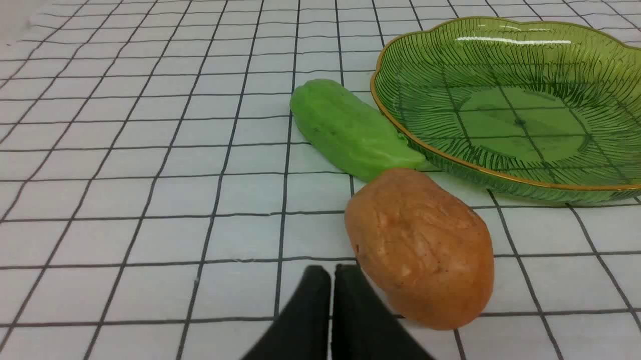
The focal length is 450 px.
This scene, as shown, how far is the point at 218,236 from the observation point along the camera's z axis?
29.3cm

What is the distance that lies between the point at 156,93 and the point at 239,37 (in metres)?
0.134

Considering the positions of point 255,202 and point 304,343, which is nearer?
point 304,343

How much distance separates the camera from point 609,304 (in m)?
0.250

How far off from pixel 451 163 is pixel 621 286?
4.62 inches

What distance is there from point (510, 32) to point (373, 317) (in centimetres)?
41.4

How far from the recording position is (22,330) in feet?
0.808

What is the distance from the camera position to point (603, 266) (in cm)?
26.9

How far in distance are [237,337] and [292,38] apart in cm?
36.7

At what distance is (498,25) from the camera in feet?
1.406

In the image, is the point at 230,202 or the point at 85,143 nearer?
the point at 230,202

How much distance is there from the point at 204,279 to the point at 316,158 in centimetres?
12.9

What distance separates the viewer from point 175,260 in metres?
0.279

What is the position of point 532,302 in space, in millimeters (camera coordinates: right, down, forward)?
(117, 65, 253)

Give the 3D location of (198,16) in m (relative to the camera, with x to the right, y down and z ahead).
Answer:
(-0.153, -0.209, 0.561)

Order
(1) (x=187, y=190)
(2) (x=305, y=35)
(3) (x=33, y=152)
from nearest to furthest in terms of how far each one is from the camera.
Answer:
(1) (x=187, y=190)
(3) (x=33, y=152)
(2) (x=305, y=35)

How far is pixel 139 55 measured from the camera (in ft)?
1.602

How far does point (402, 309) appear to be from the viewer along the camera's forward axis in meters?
0.223

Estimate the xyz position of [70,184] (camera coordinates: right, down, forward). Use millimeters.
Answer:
(-185, -1, 334)

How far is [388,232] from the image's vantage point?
0.734 feet

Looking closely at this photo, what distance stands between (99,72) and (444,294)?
41.3cm

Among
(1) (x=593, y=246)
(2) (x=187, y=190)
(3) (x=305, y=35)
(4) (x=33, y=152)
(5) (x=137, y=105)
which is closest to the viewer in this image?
(1) (x=593, y=246)

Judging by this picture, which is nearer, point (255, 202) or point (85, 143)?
point (255, 202)
